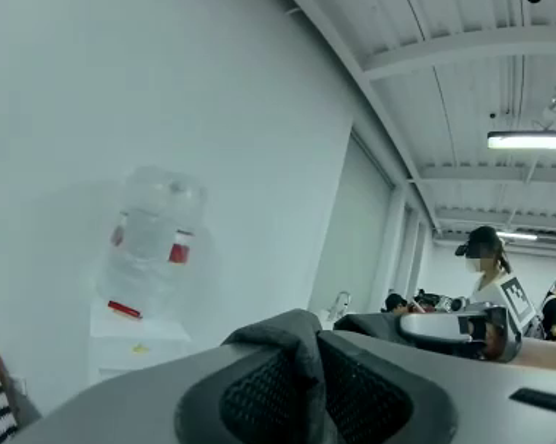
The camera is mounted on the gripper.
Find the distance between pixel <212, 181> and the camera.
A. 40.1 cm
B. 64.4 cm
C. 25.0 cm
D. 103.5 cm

D. 103.5 cm

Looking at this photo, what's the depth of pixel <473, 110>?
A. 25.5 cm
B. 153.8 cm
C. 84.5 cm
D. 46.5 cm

B. 153.8 cm

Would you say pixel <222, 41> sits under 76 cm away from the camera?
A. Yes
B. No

B. No

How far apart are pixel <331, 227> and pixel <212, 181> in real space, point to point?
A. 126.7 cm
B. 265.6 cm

A. 126.7 cm

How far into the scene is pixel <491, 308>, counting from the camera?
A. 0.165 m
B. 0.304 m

A. 0.165 m

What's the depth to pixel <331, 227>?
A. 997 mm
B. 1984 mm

B. 1984 mm

